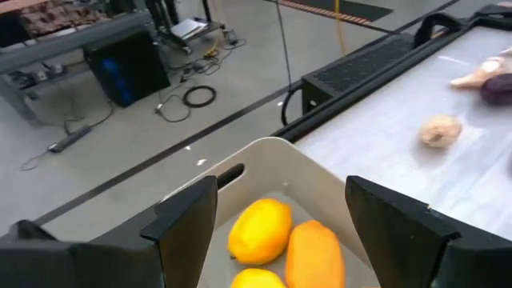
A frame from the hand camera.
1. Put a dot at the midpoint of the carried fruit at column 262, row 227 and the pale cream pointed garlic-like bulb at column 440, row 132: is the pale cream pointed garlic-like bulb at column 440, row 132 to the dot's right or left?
Right
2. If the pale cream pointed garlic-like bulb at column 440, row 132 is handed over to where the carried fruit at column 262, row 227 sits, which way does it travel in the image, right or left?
Left
